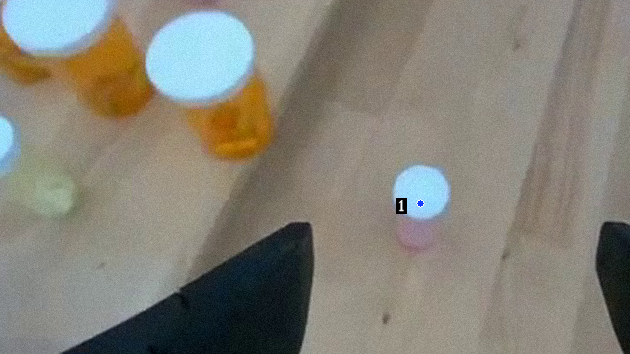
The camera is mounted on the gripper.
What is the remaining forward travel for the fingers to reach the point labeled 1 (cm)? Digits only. 14.4
